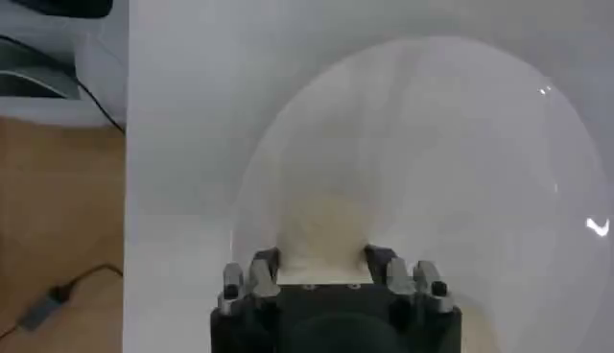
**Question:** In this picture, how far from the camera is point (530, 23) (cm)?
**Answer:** Point (530, 23) appears at a camera distance of 25.7cm.

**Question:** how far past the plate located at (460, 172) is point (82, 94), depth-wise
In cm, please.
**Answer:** The camera's distance to point (82, 94) is greater than its distance to the plate located at (460, 172) by 42.1cm.

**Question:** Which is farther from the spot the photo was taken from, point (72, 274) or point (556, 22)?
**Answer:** Out of point (72, 274) and point (556, 22), the one further from the camera is point (72, 274).

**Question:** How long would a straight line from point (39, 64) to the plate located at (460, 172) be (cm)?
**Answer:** Point (39, 64) and the plate located at (460, 172) sit about 83.3cm from each other.

